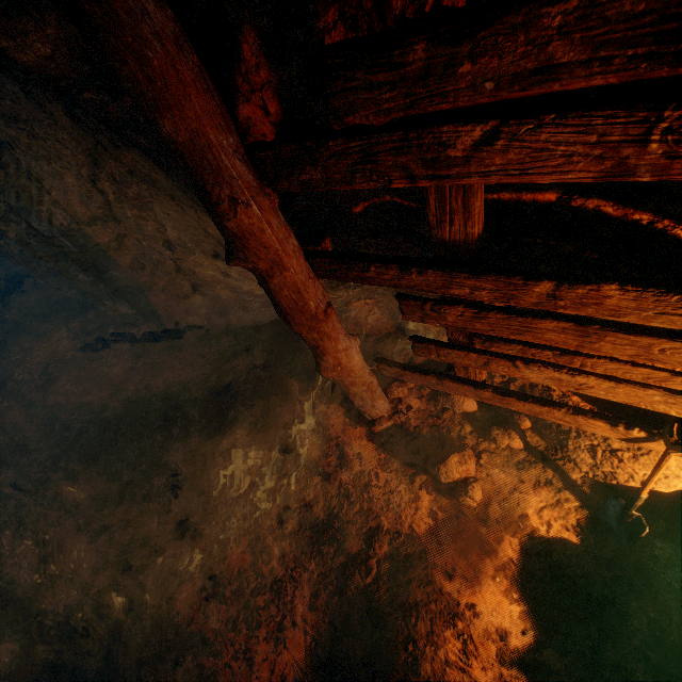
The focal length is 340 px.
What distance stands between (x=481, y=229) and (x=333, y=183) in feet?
2.35

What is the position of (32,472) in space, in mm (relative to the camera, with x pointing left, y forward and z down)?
(4948, 5469, 2111)

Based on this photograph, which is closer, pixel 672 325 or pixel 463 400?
pixel 672 325

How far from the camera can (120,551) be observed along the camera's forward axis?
4.15 m

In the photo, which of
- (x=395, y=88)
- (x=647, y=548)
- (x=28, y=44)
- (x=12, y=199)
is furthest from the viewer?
(x=12, y=199)

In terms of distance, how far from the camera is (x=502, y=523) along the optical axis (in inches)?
118

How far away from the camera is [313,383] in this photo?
4594 mm

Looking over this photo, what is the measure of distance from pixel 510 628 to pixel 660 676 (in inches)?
34.7

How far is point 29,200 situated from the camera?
16.3 ft

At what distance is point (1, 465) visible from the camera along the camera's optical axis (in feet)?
19.0

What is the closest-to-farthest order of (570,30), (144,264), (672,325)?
(570,30) → (672,325) → (144,264)

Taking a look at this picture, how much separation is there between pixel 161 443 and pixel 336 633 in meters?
3.27

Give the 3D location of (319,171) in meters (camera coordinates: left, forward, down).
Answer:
(0.10, 1.57, -0.78)

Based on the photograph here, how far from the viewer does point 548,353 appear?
6.47ft

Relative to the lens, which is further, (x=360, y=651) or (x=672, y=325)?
(x=360, y=651)

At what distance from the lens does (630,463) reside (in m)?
2.60

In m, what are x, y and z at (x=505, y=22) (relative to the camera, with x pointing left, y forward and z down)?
(-0.43, 0.89, -0.83)

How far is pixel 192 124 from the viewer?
4.76 ft

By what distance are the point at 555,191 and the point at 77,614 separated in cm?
593

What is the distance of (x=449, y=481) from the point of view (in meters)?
3.32

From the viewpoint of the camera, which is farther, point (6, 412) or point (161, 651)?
point (6, 412)

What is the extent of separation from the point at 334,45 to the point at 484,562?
3551mm

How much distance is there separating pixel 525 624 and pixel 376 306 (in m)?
3.17
